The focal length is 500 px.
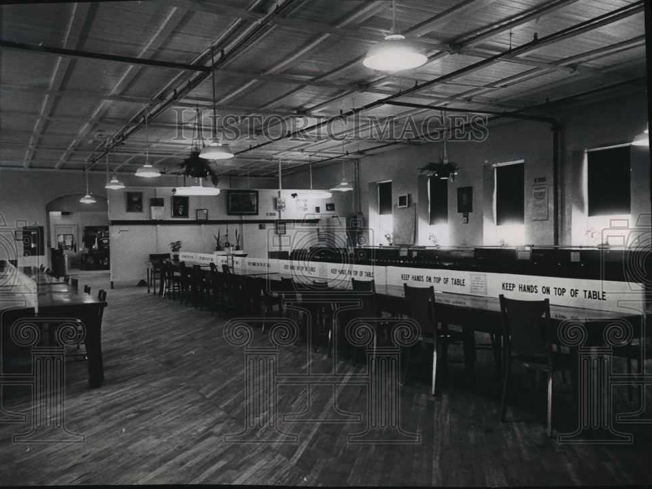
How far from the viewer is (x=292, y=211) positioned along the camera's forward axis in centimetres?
1584

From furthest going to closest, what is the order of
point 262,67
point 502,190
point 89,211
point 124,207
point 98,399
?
point 89,211 > point 124,207 > point 502,190 > point 262,67 > point 98,399

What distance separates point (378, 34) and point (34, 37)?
3721 mm

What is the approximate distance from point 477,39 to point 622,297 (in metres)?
3.36

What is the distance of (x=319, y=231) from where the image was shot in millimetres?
16249

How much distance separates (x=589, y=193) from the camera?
8.86m

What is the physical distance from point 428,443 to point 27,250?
15.3 meters

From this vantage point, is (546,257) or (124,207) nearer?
(546,257)

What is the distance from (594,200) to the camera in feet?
28.9

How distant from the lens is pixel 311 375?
4.94 metres

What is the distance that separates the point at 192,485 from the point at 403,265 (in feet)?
21.0

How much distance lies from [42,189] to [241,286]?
1040 centimetres

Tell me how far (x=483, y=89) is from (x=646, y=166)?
2.89 metres

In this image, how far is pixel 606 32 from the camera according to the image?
19.0 feet

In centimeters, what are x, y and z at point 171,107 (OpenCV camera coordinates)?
(-265, -235, 848)

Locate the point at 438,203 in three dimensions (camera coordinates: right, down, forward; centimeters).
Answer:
(274, -100, 1217)

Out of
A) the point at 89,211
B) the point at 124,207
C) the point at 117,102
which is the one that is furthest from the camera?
the point at 89,211

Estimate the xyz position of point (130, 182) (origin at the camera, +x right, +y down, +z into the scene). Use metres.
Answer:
(-6.44, -2.05, 16.29)

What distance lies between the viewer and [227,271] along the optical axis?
26.5 ft

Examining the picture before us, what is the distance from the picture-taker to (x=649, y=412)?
12.8ft

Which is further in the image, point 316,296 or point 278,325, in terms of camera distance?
point 278,325

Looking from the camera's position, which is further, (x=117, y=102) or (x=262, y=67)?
(x=117, y=102)

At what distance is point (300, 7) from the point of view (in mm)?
4865
